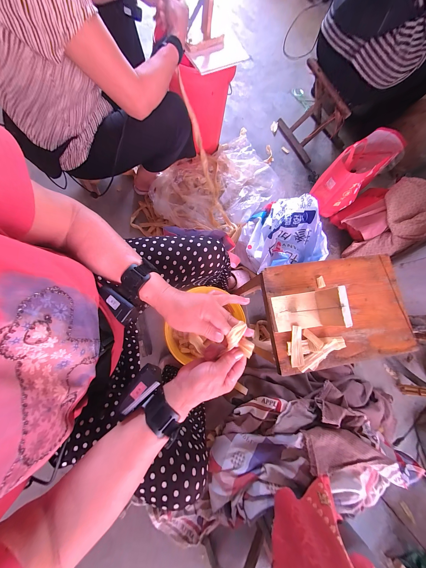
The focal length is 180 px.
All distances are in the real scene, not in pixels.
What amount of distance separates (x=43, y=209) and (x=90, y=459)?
0.330 meters

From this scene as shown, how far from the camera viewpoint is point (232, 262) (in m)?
0.550

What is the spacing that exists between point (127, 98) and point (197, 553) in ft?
4.504

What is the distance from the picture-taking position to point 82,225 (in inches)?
11.33

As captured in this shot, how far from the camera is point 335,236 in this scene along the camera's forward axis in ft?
2.995

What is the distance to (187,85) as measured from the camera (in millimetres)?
638

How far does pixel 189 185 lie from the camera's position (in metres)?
0.789

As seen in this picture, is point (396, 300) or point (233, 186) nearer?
point (396, 300)

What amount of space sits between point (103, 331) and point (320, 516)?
633mm

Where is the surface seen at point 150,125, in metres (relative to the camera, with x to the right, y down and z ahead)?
(-0.184, -0.469, 0.541)

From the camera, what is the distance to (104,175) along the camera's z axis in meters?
0.667

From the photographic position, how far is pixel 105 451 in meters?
0.244

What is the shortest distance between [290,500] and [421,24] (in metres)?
1.421

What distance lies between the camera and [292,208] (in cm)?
61.6

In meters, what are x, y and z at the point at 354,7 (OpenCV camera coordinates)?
(0.486, -0.951, 0.631)

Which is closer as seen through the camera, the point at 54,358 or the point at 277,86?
the point at 54,358

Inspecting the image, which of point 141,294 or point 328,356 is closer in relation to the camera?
point 141,294

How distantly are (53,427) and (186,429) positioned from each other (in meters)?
0.251

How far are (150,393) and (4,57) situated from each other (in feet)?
2.387

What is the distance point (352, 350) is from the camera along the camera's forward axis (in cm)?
40.8

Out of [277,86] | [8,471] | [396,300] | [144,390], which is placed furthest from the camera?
[277,86]

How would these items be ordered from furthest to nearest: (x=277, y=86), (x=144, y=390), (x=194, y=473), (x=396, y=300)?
(x=277, y=86) > (x=396, y=300) > (x=194, y=473) > (x=144, y=390)

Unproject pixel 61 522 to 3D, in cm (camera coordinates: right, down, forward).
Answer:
(-16.5, 25.9, 20.0)
